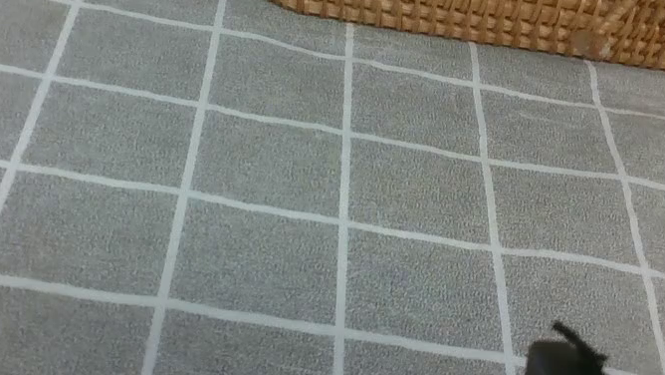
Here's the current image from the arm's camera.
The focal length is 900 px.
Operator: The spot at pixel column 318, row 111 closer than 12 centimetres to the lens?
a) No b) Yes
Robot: a
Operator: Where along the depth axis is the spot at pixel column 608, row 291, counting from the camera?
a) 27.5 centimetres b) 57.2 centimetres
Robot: a
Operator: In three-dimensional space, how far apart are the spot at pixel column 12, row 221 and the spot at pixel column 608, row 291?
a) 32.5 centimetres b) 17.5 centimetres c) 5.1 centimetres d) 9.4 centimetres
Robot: b
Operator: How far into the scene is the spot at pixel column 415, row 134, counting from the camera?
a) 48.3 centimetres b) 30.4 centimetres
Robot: b
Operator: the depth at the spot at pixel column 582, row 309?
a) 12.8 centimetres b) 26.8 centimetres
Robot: b
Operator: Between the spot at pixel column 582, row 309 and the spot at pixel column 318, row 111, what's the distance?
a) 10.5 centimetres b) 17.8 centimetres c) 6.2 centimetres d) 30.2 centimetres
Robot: a
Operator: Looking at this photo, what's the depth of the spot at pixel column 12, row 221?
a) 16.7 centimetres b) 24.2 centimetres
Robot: b
